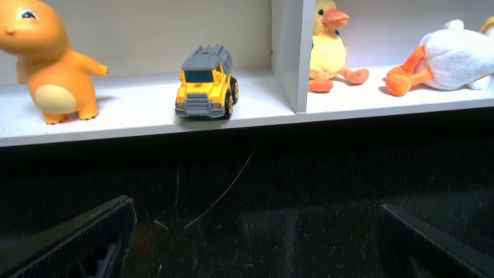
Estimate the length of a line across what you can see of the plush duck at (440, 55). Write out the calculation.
True span ≈ 7.5 cm
Edges: (438, 31), (443, 90)
Apparent span = √((443 - 438)² + (90 - 31)²) = 59 px
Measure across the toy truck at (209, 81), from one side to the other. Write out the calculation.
True span ≈ 7.1 cm
Edges: (179, 80), (236, 82)
Apparent span = √((236 - 179)² + (82 - 80)²) = 57 px
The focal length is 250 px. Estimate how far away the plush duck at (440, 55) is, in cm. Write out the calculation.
Distance from the camera = focal length × true span / apparent span = 250 × 7.5 / 59 = 31.8 cm
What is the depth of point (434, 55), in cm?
31.0
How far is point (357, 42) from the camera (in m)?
0.42
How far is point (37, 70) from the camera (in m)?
0.28
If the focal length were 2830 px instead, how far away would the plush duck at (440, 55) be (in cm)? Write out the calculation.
Distance from the camera = focal length × true span / apparent span = 2830 × 7.5 / 59 = 359.7 cm
